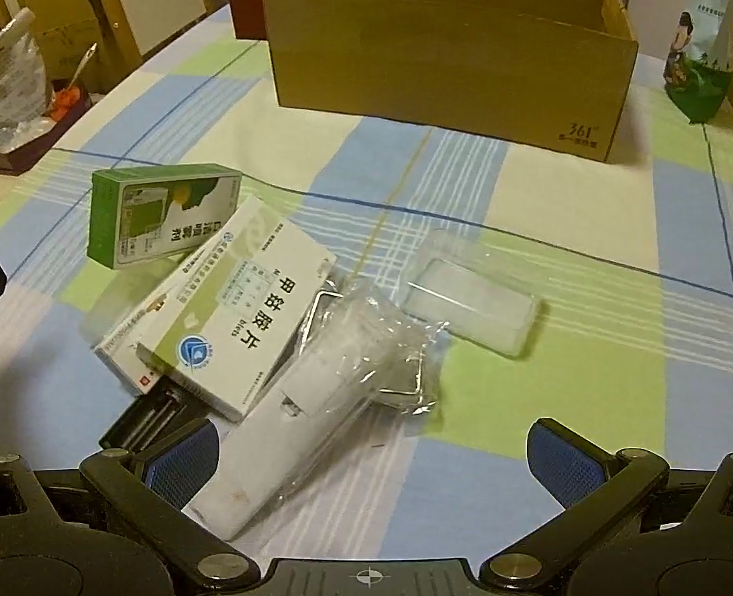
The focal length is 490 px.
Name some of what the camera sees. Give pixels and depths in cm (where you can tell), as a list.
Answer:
- clear plastic case (471, 302)
- clear bag (317, 396)
- snack bag (704, 22): 39.8 cm
- upright green box (157, 212): 29.1 cm

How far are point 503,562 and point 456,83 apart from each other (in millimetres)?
426

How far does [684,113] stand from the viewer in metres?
0.484

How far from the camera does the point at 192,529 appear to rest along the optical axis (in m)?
0.063

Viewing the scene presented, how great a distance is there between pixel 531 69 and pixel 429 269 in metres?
0.201

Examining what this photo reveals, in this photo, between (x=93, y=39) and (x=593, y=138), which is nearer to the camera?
(x=593, y=138)

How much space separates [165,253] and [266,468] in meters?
0.157

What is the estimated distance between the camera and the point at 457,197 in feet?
1.291

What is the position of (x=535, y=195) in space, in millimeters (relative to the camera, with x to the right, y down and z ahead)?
(141, -86, 395)

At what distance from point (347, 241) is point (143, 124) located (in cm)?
30.7

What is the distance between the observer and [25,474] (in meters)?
0.067

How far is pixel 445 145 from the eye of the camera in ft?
1.443

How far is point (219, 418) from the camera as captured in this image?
27.4 centimetres

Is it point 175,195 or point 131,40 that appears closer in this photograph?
point 175,195

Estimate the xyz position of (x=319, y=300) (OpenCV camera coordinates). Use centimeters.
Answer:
(-2.9, 0.1, 30.2)

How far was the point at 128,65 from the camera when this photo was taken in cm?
106.8

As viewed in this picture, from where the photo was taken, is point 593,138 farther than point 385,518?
Yes

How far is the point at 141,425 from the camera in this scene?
26.2cm
